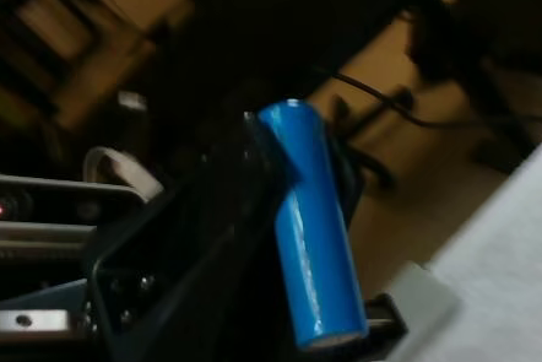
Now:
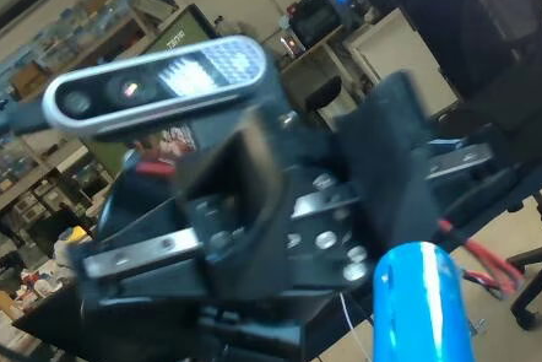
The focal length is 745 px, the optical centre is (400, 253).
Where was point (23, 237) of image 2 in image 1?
out of view
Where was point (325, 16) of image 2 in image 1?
out of view
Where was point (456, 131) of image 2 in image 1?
[203, 48]
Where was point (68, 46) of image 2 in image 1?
out of view
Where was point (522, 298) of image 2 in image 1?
hidden
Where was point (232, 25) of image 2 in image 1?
out of view
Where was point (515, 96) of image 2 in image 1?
[259, 4]
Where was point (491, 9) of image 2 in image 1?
out of view
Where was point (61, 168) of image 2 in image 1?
out of view
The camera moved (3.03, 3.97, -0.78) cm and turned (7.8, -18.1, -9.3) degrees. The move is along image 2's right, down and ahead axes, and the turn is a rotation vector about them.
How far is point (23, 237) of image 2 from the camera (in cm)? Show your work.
In image 1: out of view, so can't triangulate
Depth by eye ~ 530.0 cm
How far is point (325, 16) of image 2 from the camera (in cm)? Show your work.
In image 1: out of view, so can't triangulate
Depth by eye ~ 555.1 cm
